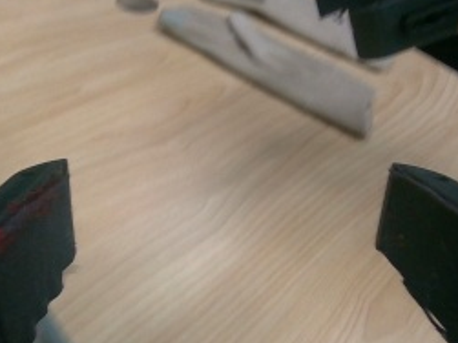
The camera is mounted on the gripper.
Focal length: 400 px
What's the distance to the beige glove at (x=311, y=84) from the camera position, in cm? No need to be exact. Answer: 38 cm
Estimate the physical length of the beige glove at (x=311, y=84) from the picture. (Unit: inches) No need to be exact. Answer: 9 in
